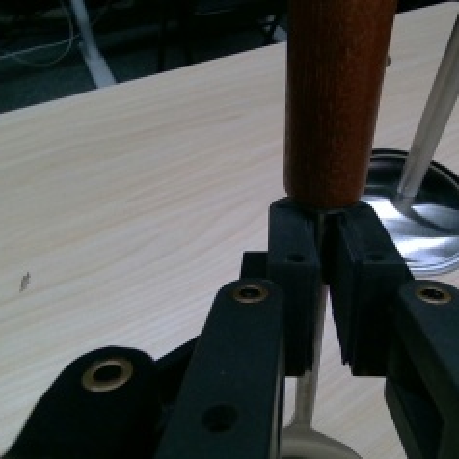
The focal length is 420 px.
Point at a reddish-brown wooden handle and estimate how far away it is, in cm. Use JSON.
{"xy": [338, 27], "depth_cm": 7.4}
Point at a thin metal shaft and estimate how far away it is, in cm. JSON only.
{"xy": [432, 132], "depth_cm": 30.8}
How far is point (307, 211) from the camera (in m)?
0.099
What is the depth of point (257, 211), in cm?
36.2
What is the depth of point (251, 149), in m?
0.412
